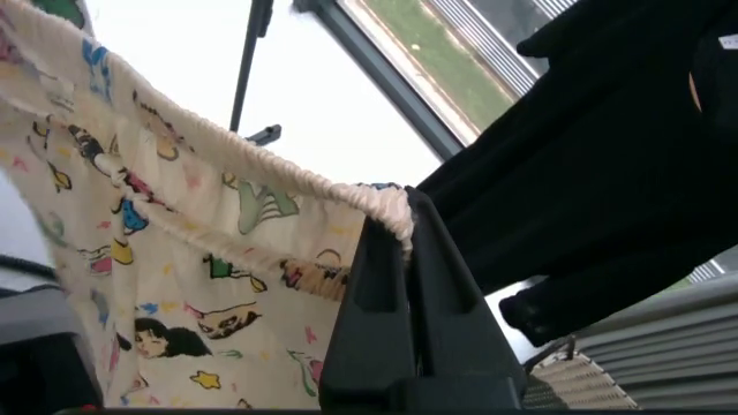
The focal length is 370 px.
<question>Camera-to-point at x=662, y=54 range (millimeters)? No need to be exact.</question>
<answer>571</answer>
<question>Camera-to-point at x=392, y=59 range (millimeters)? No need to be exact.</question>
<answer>1298</answer>
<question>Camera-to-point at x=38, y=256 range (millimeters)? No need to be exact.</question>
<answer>777</answer>
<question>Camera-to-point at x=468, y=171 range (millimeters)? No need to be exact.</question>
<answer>828</answer>
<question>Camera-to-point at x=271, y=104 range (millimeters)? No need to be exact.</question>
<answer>1141</answer>
